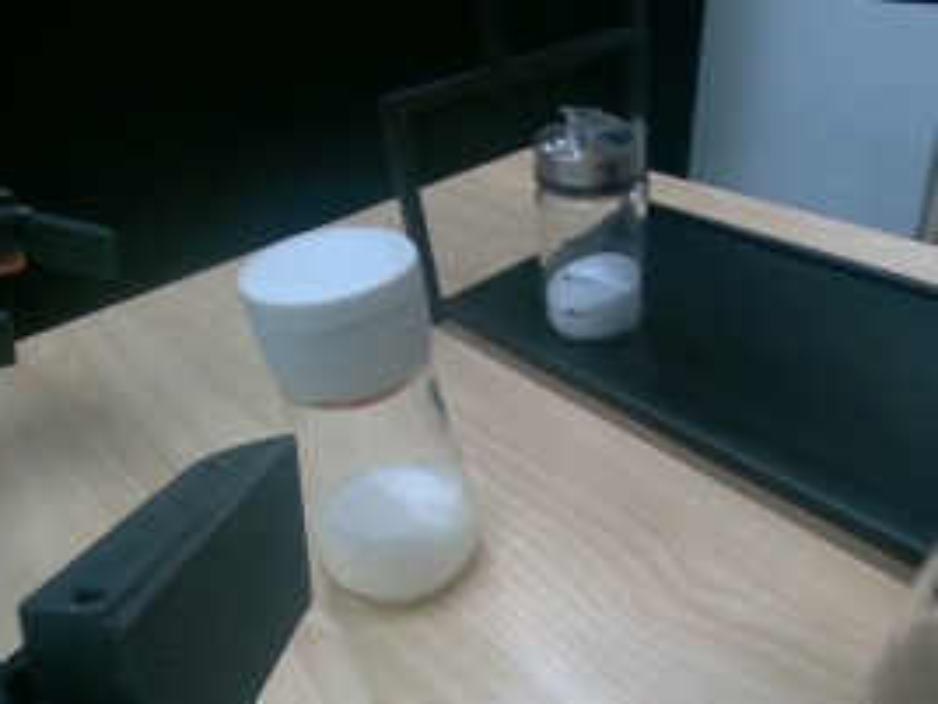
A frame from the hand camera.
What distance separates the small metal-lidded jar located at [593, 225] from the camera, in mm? approximately 394 millimeters
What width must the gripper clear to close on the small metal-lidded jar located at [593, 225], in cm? approximately 5.8 centimeters
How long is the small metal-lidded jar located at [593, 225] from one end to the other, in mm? approximately 122 millimeters
